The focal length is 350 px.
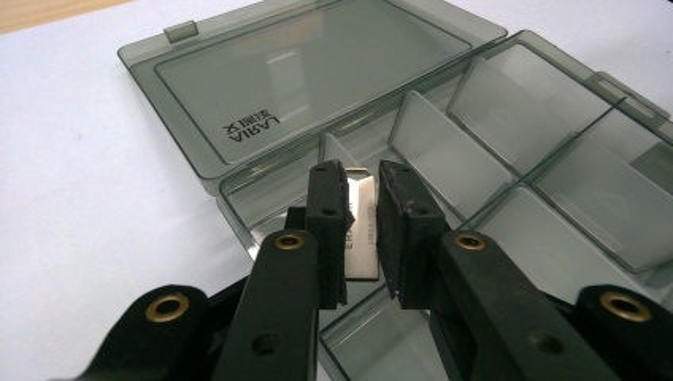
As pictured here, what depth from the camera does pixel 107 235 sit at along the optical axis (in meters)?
0.157

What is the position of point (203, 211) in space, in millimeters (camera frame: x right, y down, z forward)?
(-65, 10, 168)

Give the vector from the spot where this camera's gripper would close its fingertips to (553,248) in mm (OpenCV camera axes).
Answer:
(78, 21, 27)

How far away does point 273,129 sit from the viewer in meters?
0.177

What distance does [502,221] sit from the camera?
0.154m

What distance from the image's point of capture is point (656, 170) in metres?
0.177

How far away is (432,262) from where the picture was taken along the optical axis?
0.072 m

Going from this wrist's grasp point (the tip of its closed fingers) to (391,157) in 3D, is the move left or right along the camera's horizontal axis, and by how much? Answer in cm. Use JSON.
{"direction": "right", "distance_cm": 2.1}

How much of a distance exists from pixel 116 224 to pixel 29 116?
0.092 m

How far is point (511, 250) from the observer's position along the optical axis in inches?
6.22

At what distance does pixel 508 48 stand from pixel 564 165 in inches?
3.10

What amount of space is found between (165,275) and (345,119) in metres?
0.104

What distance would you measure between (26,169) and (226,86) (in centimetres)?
11.0

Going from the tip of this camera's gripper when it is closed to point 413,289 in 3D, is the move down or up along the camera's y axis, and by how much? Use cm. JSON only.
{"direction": "down", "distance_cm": 1.9}

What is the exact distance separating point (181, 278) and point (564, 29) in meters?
0.335

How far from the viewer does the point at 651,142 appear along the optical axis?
0.174m

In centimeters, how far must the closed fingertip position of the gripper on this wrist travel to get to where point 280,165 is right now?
4.4

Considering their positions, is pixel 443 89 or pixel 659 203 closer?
pixel 659 203

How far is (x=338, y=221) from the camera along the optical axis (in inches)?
2.65

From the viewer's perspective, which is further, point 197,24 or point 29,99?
point 197,24

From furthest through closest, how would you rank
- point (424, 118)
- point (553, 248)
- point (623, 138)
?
point (623, 138), point (424, 118), point (553, 248)

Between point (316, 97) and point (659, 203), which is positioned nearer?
point (659, 203)

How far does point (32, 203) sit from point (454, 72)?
21.9 centimetres

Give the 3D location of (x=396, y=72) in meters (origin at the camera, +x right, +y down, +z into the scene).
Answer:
(0.040, -0.079, 0.230)

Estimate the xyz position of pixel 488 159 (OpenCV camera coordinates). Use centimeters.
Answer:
(6.3, -1.3, 14.4)

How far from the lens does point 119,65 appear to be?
0.215 m

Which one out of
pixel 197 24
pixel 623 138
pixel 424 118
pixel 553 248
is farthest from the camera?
pixel 197 24
